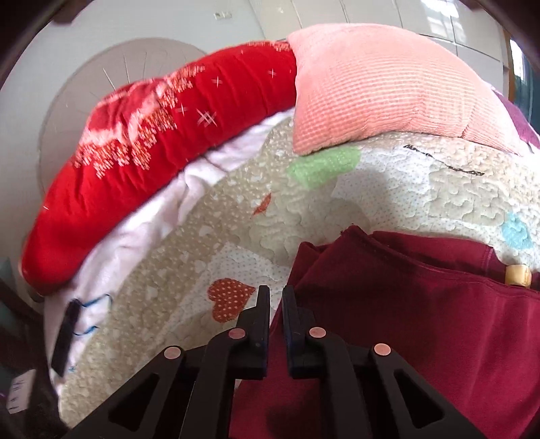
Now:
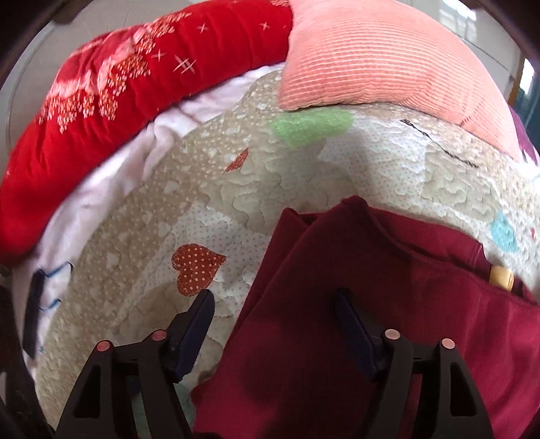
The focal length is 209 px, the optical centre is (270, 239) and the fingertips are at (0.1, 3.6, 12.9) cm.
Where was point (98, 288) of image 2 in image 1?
[137, 317]
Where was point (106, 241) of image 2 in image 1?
[146, 277]
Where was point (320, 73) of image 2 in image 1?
[324, 116]
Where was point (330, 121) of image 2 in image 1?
[340, 160]
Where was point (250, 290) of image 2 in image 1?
[275, 313]
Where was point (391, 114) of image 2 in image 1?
[395, 142]
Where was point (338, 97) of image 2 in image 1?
[344, 136]
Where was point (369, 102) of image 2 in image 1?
[374, 134]
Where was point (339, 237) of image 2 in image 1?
[346, 262]
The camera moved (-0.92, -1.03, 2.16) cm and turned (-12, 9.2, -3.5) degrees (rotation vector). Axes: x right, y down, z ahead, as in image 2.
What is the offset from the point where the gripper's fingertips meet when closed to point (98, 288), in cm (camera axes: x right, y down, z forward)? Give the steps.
Same point in image 1: (137, 317)
Lens distortion: too large to triangulate
Estimated depth ≈ 14.8 cm
Right of the camera ≈ -16.8 cm
Down from the camera ≈ 4.8 cm
From the fingertips = (right, down, depth) - fingertips = (-16.8, 4.8, 14.8) - (0.1, 3.6, 12.9) = (-16.9, 1.2, 1.9) cm
Between the fingers? no
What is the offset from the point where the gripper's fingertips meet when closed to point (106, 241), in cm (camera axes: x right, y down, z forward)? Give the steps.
Same point in image 1: (146, 277)
Lens distortion: too large to triangulate
Estimated depth ≈ 16.7 cm
Right of the camera ≈ -17.0 cm
Down from the camera ≈ 0.2 cm
From the fingertips = (right, down, depth) - fingertips = (-17.0, 0.2, 16.7) - (0.1, 3.6, 12.9) = (-17.1, -3.4, 3.8) cm
Between the fingers? no
